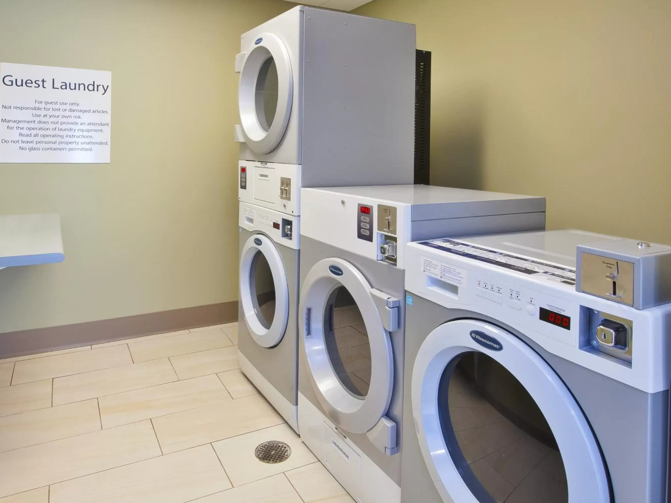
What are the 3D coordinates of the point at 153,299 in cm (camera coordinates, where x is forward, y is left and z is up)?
(351, 121, -32)

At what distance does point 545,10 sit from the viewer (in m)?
2.28

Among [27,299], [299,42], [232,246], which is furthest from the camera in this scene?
[232,246]

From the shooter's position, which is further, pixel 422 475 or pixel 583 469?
pixel 422 475

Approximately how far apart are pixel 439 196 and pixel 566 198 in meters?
0.77

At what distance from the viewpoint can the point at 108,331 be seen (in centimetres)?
338

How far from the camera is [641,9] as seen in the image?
191cm

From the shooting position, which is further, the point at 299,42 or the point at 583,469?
the point at 299,42

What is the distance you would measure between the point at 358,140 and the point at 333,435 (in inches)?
46.7

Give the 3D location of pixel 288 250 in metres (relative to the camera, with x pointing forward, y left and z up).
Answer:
(2.22, 0.20, 0.00)

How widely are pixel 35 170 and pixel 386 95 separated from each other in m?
2.13

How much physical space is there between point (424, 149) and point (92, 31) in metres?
2.10

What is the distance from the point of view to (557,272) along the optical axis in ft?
3.70

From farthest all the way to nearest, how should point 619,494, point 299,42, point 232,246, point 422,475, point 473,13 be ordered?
point 232,246
point 473,13
point 299,42
point 422,475
point 619,494

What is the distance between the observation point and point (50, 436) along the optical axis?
7.47 feet

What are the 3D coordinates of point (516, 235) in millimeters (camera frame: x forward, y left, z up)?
(1600, -547, 47)

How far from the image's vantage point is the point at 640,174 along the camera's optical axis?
6.43ft

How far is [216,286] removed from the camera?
3710 mm

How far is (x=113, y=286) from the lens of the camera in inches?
133

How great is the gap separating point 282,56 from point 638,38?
1.33 metres

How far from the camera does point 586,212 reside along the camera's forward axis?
2.17 m

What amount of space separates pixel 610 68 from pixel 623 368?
5.08 feet

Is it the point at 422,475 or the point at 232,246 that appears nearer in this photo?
the point at 422,475
